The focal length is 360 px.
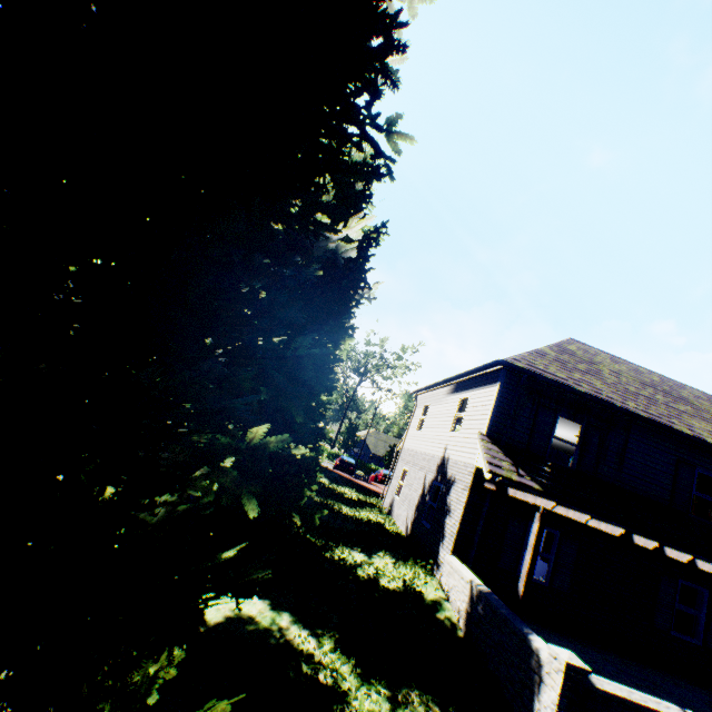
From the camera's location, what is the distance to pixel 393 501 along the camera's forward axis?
18.2 meters

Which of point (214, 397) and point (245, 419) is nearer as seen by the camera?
point (214, 397)

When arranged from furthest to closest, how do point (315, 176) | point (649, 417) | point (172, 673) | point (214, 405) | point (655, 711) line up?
point (649, 417) → point (655, 711) → point (172, 673) → point (315, 176) → point (214, 405)

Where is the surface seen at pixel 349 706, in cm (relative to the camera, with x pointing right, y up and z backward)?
(-10, -563, -571)

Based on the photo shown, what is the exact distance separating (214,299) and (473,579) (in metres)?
9.91

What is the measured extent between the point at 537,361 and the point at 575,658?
896 centimetres

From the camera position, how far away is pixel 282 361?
217 cm

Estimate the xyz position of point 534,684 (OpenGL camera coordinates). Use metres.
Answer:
(2.97, -5.46, -5.91)

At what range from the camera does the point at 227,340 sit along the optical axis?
80.7 inches

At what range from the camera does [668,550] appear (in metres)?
8.12

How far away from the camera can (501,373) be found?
11734mm

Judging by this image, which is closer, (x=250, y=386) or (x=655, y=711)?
(x=250, y=386)

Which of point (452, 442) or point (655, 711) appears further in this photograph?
point (452, 442)

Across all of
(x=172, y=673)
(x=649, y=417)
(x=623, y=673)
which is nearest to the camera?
(x=172, y=673)

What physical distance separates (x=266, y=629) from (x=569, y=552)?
9027mm

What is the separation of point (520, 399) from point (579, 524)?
4.39 m

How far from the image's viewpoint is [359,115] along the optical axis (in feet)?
8.17

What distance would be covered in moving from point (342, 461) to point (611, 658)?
24515mm

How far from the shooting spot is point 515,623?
22.5 ft

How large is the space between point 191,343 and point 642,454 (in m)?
14.7

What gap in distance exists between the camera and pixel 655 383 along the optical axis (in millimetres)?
16094

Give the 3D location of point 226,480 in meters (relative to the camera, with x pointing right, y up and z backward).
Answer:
(-0.77, -0.73, -2.11)

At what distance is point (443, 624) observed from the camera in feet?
28.1
